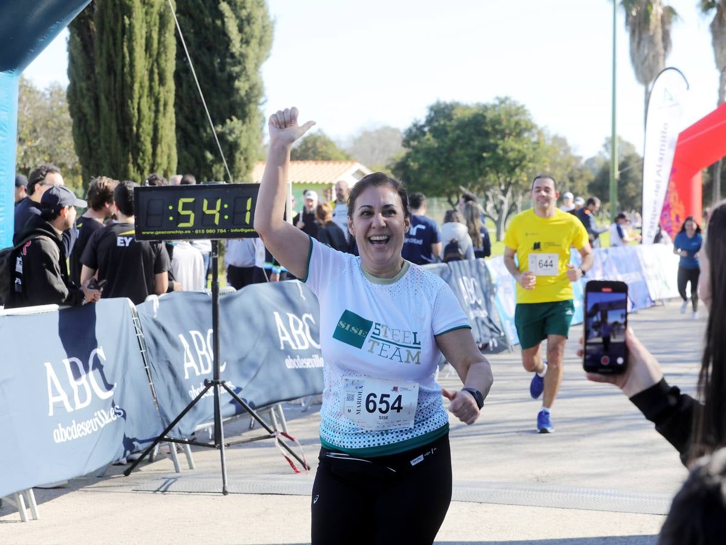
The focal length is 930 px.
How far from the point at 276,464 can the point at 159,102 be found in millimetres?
15133

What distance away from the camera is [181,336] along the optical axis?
23.5ft

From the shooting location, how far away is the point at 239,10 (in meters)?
27.7

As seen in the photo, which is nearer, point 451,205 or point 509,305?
point 509,305

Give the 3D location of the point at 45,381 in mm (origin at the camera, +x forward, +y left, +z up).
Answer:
(5696, 1935, -666)

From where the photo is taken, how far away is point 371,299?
11.1 ft

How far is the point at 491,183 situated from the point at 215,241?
64039 mm

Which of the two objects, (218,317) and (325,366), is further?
(218,317)

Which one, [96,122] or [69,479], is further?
[96,122]

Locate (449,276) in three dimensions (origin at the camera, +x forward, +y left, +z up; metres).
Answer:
(12.16, -1.13, -0.05)

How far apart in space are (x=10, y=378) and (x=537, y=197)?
494 centimetres

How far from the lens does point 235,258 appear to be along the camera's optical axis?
43.7 ft

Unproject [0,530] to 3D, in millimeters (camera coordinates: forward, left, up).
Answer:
(5549, 2150, -1529)

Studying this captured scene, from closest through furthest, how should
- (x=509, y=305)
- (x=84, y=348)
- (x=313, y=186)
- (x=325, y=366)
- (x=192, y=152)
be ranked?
1. (x=325, y=366)
2. (x=84, y=348)
3. (x=509, y=305)
4. (x=192, y=152)
5. (x=313, y=186)

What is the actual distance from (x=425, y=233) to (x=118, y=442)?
613 cm

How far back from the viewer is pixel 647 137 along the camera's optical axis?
21.1 m

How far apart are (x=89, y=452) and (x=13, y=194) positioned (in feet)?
9.47

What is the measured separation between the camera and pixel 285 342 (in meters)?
8.28

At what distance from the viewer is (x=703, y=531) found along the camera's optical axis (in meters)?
1.28

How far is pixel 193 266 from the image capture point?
9.88m

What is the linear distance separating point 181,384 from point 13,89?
2801 mm

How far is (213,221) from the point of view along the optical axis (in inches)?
254

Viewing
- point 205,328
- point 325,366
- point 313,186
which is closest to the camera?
point 325,366
